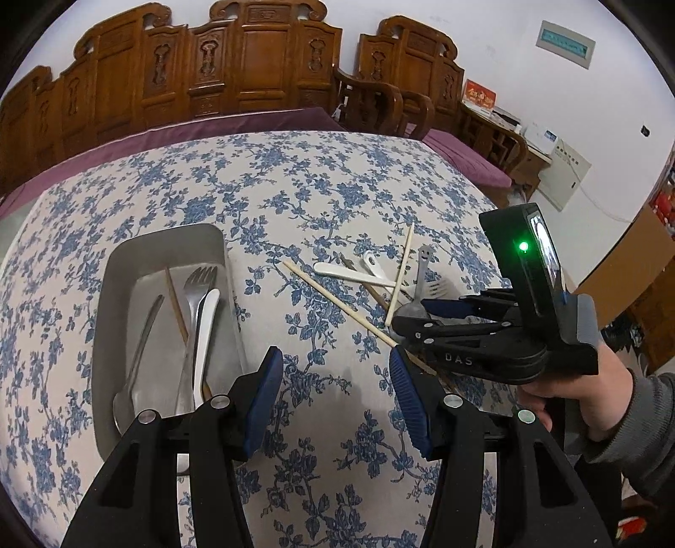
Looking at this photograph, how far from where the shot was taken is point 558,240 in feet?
4.113

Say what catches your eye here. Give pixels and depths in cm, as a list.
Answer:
- tablecloth (295, 190): 36.6 cm
- tray (169, 240): 21.4 cm

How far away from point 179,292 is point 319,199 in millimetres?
231

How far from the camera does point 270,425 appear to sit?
17.7cm

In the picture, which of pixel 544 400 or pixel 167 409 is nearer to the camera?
pixel 544 400

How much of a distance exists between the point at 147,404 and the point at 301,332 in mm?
158

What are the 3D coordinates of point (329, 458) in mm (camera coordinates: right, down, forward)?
(-6, 132, 169)

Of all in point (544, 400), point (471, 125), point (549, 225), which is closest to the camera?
point (544, 400)

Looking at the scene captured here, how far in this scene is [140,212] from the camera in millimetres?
287

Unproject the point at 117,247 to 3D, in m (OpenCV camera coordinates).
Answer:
(-0.210, -0.038, 0.180)

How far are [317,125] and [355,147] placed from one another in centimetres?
48.3

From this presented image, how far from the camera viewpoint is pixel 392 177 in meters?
0.453

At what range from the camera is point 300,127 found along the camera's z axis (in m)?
0.825

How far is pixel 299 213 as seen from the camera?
0.333 meters

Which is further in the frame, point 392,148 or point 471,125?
point 471,125

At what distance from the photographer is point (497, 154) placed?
106.1 centimetres

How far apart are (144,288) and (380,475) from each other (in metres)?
0.285

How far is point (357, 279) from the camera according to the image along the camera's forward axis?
0.281 m
